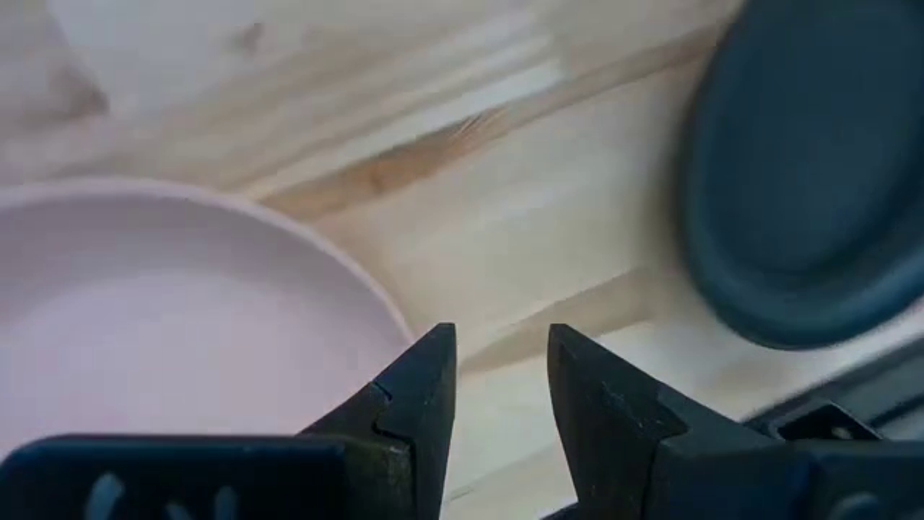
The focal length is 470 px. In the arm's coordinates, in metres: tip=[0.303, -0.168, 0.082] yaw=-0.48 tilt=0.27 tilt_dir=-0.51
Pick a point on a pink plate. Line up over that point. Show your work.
Pink plate: pixel (197, 324)
Where the gripper would land: (430, 234)
Gap right in the picture ≈ -0.093 m
Gap up in the picture ≈ -0.031 m
Picture right, in the arm's axes = (cos(yaw), sin(yaw)) = (cos(-0.48), sin(-0.48)) = (0.887, -0.462)
Picture up, in the arm's axes = (-sin(yaw), cos(yaw)) = (0.462, 0.887)
Move = gap right × picture right + gap up × picture up = -0.093 × (0.887, -0.462) + (-0.031) × (0.462, 0.887) = (-0.097, 0.015) m
Goal = tip + move = (0.303, -0.168) + (-0.097, 0.015) = (0.206, -0.153) m
Distance to move = √((-0.097)² + 0.015²) = 0.098 m
Lined up before moving (within 0.02 m)? 0.098 ≥ 0.02, so no
